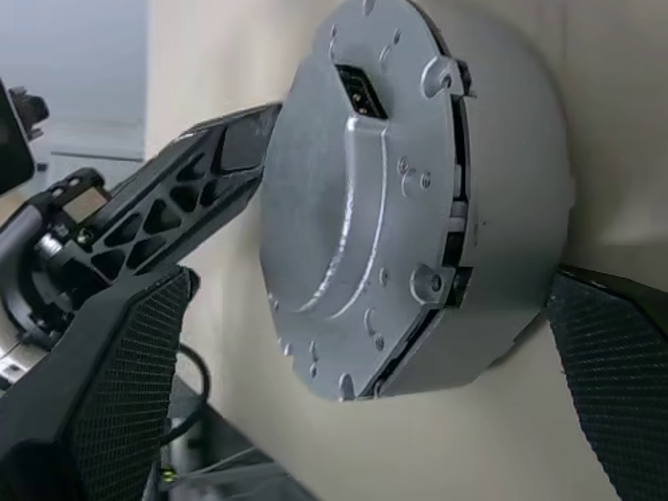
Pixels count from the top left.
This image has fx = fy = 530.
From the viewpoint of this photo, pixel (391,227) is 9.3cm away.
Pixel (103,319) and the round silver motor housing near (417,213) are 5.0cm apart.
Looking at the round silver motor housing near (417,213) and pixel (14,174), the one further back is pixel (14,174).
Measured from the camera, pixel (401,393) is 10.2cm away.
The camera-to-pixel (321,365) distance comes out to 11.1cm.
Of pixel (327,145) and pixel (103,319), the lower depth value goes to pixel (103,319).
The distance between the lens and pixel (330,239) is 10.4cm.
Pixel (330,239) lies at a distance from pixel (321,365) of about 2.7cm.
